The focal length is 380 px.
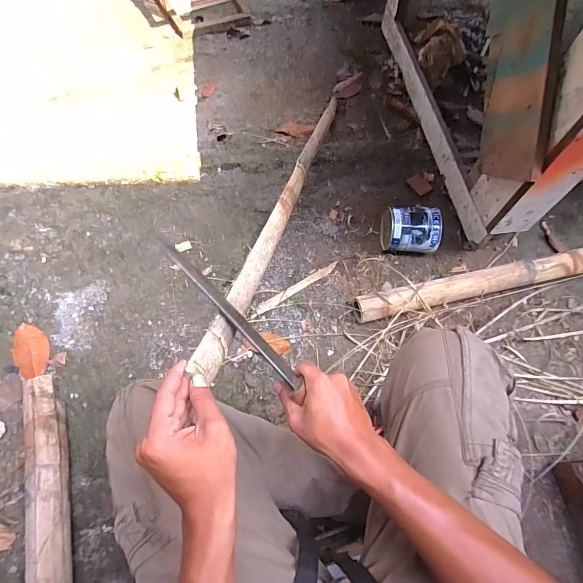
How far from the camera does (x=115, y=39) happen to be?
4.365ft

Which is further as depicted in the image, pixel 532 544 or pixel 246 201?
pixel 246 201

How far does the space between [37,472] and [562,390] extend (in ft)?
3.496

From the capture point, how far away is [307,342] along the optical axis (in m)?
0.878

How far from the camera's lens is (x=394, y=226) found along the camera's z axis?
930 mm

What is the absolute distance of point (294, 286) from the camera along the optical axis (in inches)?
36.79

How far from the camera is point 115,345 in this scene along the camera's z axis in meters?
0.838

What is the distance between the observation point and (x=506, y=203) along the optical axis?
821mm

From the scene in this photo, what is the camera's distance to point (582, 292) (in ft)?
3.108

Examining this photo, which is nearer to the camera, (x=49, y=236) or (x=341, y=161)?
(x=49, y=236)

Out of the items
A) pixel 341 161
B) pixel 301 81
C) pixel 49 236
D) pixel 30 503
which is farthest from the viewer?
pixel 301 81

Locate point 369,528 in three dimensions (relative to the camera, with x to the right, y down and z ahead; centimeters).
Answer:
(9.8, 29.9, 47.7)

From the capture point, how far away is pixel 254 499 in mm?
503

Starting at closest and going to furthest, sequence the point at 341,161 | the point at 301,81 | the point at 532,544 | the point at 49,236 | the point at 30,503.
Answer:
1. the point at 30,503
2. the point at 532,544
3. the point at 49,236
4. the point at 341,161
5. the point at 301,81

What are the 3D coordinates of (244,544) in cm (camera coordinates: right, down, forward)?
(-5.3, 28.5, 42.7)

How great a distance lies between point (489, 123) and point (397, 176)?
29.1cm

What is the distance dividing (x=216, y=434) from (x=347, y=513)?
0.401 m

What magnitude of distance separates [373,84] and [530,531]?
1.291 meters

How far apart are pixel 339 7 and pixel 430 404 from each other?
1505 mm

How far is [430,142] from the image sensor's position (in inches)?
43.85

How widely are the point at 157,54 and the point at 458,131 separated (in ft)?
3.343

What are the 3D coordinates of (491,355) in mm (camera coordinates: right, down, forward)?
(258, 83, 489)

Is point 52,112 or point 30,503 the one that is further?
point 52,112
